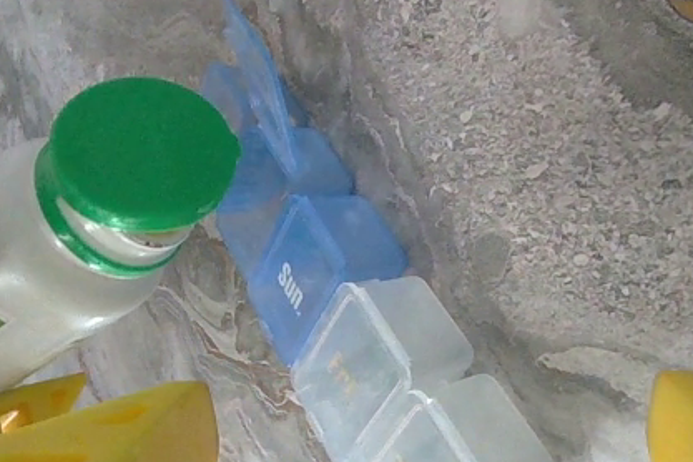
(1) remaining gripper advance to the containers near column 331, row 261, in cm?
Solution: Around 5.6 cm to go.
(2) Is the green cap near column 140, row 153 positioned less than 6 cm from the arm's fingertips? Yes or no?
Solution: no
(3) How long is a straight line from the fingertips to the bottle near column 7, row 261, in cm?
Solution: 10.5 cm.
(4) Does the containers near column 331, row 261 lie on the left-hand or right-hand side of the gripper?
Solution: It's left for the containers near column 331, row 261.
